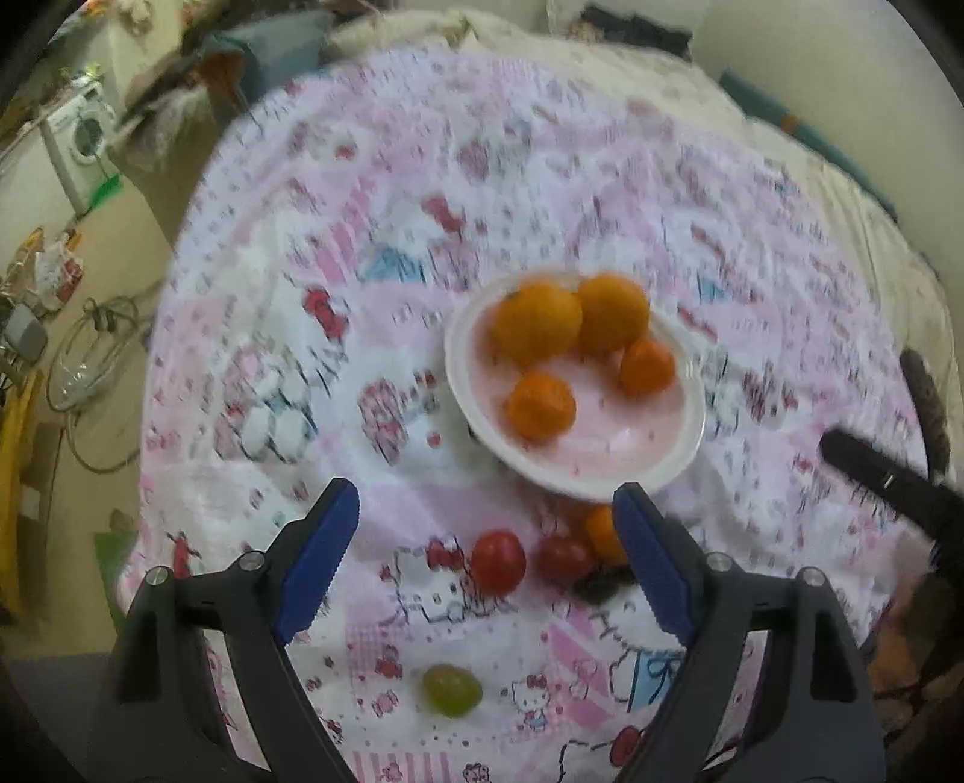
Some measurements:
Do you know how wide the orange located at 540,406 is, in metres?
about 0.043 m
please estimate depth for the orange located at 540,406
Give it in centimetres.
about 22.1 cm
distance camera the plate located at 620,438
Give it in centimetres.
about 25.1 cm
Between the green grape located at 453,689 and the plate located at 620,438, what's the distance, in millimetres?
about 196 mm
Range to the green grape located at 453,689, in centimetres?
about 14.2 cm
